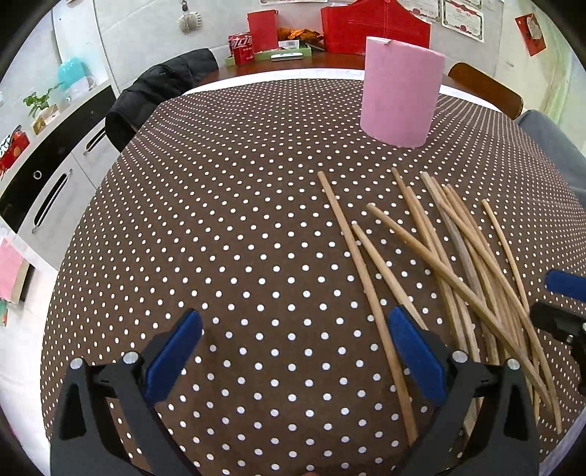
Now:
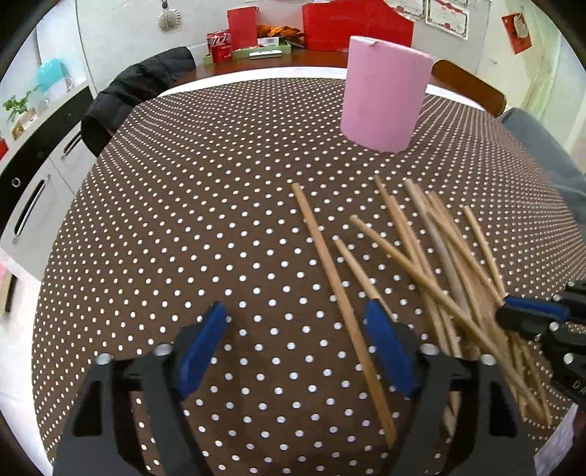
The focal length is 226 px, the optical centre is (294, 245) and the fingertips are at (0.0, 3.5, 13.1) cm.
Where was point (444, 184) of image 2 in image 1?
[460, 178]
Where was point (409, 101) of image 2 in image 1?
[423, 98]
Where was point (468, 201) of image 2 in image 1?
[484, 195]
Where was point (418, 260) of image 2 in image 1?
[434, 247]
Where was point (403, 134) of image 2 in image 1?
[419, 130]
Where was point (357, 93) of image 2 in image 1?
[374, 91]
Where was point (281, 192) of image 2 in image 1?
[302, 182]
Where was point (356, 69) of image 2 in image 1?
[372, 67]
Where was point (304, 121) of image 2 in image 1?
[325, 118]
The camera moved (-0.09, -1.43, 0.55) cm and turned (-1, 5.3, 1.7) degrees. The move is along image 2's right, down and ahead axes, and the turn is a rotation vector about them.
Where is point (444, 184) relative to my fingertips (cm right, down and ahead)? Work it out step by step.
In image 1: (460, 178)
Lens distortion: too large to triangulate
Depth by eye ≈ 18.1 cm
Right of the camera ≈ 14.8 cm
Down from the camera ≈ -6.0 cm
Offset = (right, down, depth) - fingertips = (14.8, -6.0, 18.1) - (0.0, 3.5, 13.1) = (14.8, -9.5, 5.0) cm
Would the fingertips close on that exact spot? no
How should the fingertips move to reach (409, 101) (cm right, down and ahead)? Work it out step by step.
In image 1: (423, 98)
Lens distortion: too large to triangulate
Depth by eye ≈ 14.3 cm
Right of the camera ≈ 9.6 cm
Down from the camera ≈ -12.1 cm
Offset = (right, down, depth) - fingertips = (9.6, -12.1, 14.3) - (0.0, 3.5, 13.1) = (9.6, -15.6, 1.2) cm
Would the fingertips close on that exact spot? no
